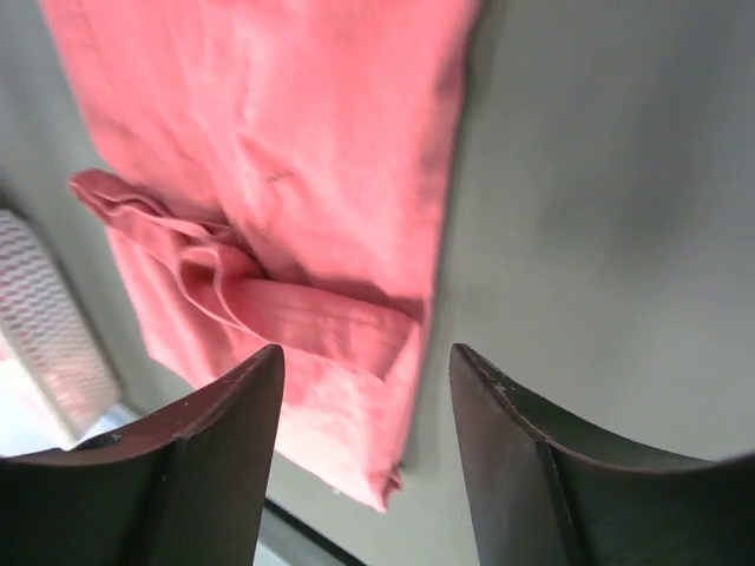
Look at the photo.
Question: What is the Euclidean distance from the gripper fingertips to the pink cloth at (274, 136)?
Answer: The distance from the fingertips to the pink cloth at (274, 136) is 10.7 centimeters.

